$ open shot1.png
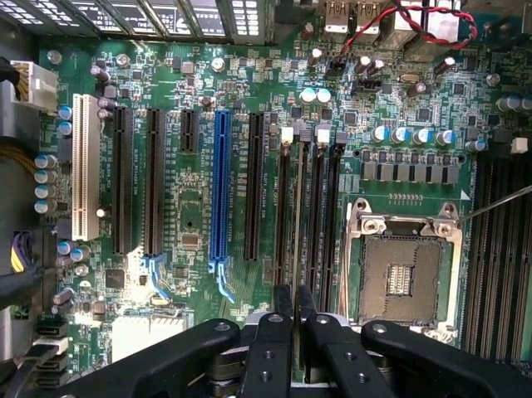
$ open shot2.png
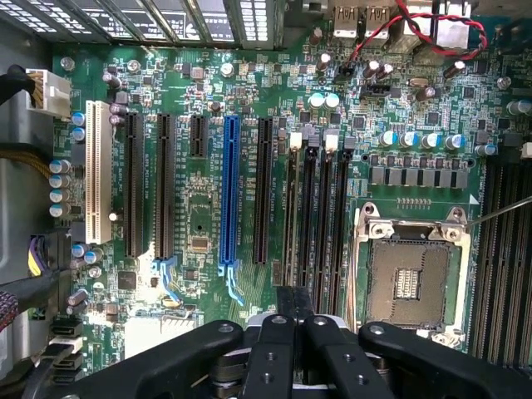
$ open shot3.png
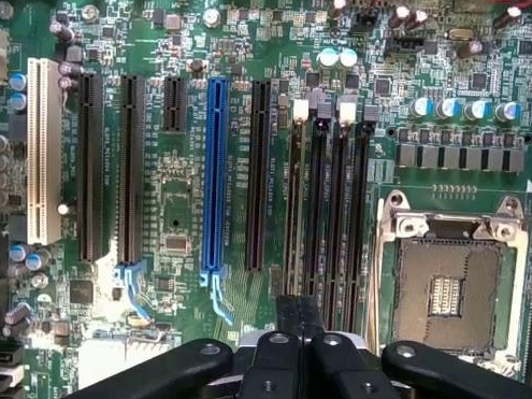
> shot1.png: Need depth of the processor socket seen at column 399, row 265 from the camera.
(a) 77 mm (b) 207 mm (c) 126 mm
(b)
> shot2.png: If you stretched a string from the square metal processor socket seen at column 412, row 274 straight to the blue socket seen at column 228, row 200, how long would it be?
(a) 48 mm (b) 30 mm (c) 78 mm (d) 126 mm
(d)
